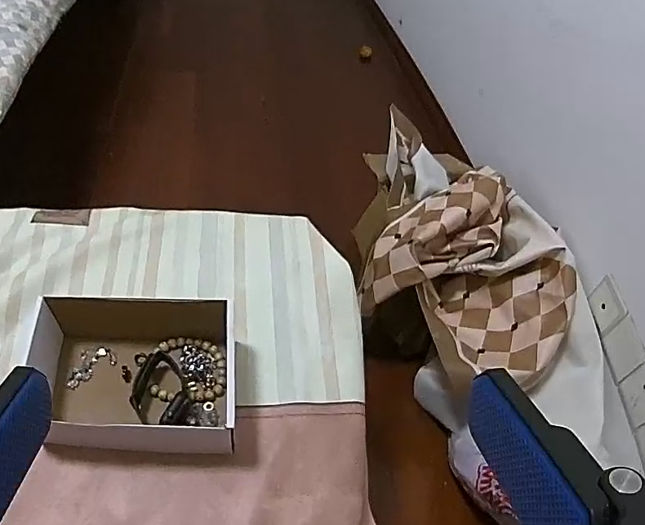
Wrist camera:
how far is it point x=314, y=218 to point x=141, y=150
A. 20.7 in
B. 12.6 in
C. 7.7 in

A

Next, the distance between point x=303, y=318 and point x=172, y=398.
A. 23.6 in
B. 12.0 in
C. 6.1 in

C

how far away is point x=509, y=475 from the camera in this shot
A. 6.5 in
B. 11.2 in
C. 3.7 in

C

